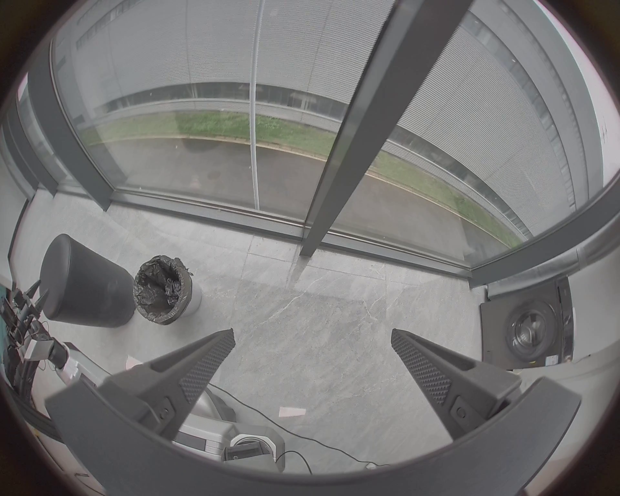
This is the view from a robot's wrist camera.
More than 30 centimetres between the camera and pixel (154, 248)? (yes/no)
yes
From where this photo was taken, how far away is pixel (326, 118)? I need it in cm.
about 41.0 centimetres
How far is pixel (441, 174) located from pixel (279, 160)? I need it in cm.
about 60.1 centimetres
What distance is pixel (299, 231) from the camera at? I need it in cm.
about 89.0 centimetres
